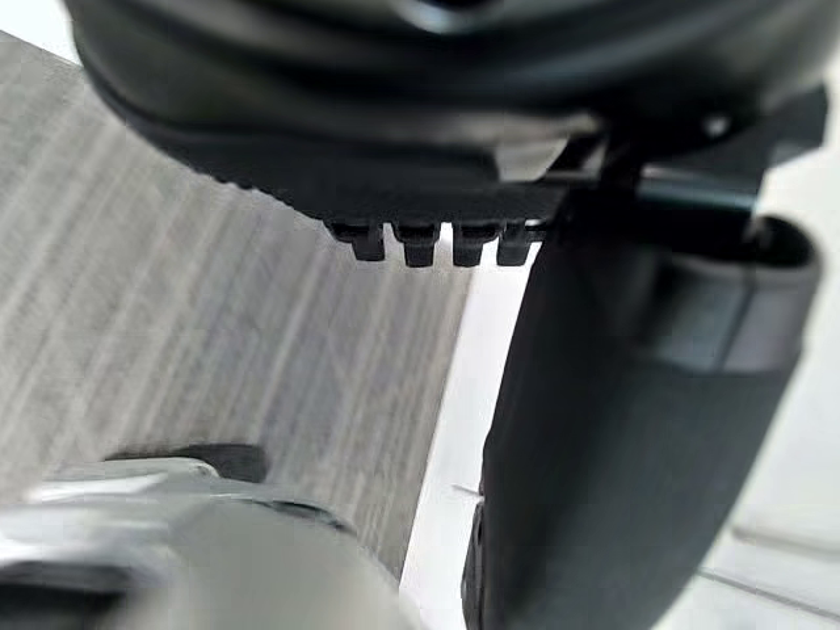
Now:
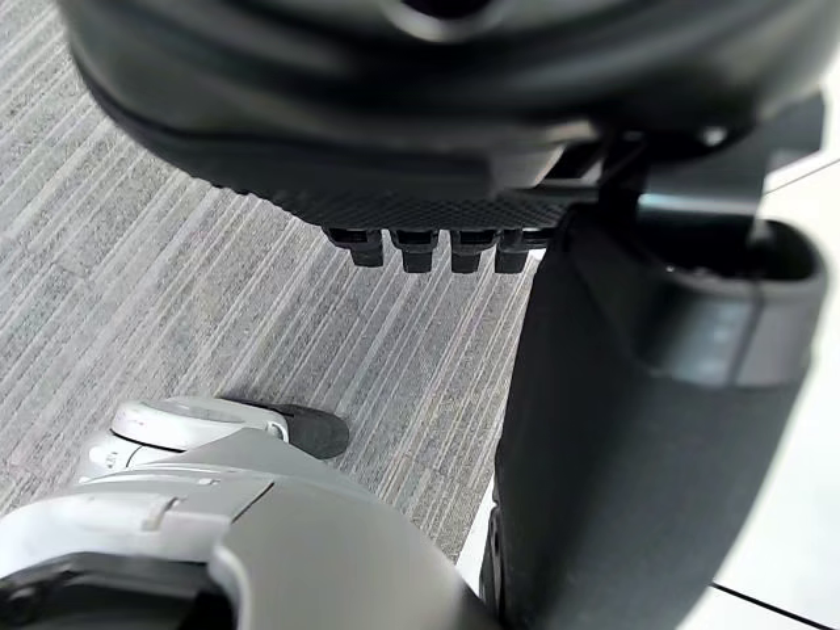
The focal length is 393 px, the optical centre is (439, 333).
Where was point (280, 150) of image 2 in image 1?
on the gripper
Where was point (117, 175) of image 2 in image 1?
out of view
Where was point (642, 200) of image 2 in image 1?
moved
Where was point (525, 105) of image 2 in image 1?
on the gripper
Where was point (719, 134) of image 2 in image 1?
moved
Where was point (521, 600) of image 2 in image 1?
on the gripper
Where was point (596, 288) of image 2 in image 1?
on the gripper
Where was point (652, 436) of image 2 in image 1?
on the gripper
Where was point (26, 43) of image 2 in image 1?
out of view
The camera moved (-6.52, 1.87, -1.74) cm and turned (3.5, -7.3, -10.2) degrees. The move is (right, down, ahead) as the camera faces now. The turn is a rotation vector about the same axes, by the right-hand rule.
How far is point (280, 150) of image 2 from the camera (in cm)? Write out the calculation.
In image 1: it moves with the camera, so can't triangulate
Depth ≈ 5.6 cm
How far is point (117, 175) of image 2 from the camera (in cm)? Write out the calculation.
In image 1: out of view, so can't triangulate
Depth ≈ 55.0 cm
